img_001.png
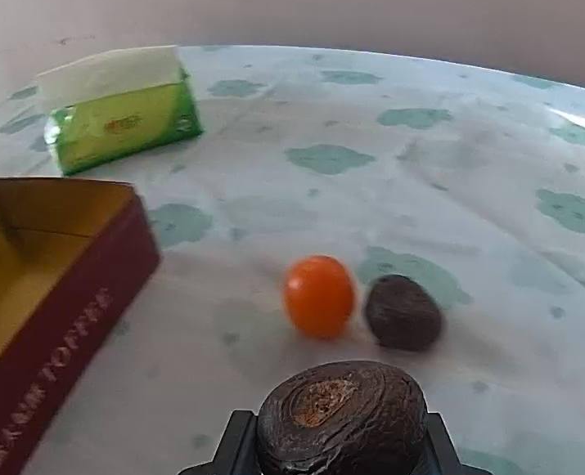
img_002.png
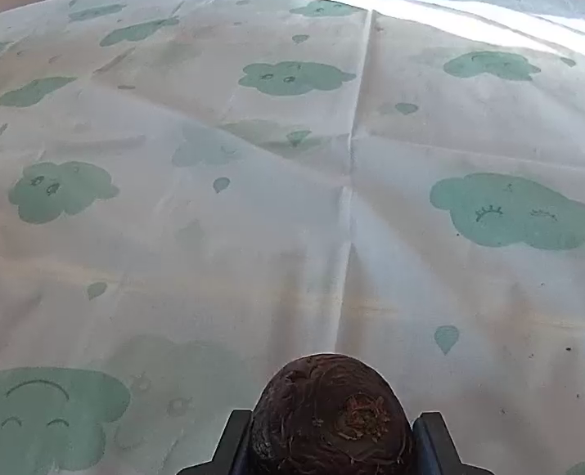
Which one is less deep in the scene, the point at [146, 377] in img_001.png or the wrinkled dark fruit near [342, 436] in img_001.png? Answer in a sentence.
When the point at [146, 377] in img_001.png and the wrinkled dark fruit near [342, 436] in img_001.png are compared by distance to the camera, the closer is the wrinkled dark fruit near [342, 436] in img_001.png.
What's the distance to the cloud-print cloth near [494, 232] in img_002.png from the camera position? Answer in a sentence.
The estimated depth of the cloud-print cloth near [494, 232] in img_002.png from the camera is 0.173 m.
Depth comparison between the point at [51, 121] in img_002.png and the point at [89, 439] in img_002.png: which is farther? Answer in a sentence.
Between the point at [51, 121] in img_002.png and the point at [89, 439] in img_002.png, the more distant from the lens is the point at [51, 121] in img_002.png.
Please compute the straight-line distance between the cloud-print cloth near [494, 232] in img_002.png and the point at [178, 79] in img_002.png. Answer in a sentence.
Between the cloud-print cloth near [494, 232] in img_002.png and the point at [178, 79] in img_002.png, the distance is 0.205 m.
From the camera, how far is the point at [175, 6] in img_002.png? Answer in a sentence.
In camera coordinates, the point at [175, 6] in img_002.png has a depth of 0.410 m.
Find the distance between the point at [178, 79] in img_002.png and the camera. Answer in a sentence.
Measured from the camera, the point at [178, 79] in img_002.png is 0.288 m away.
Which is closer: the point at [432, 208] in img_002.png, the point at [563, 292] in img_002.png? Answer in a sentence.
Of the point at [432, 208] in img_002.png and the point at [563, 292] in img_002.png, the one in front from the camera's view is the point at [563, 292] in img_002.png.
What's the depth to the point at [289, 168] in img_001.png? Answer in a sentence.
The point at [289, 168] in img_001.png has a depth from the camera of 0.374 m.
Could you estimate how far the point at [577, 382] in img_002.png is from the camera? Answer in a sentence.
From the lens, the point at [577, 382] in img_002.png is about 0.125 m away.
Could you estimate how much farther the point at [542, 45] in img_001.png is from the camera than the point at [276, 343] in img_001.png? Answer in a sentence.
From the viewpoint, the point at [542, 45] in img_001.png is farther than the point at [276, 343] in img_001.png by approximately 0.412 m.
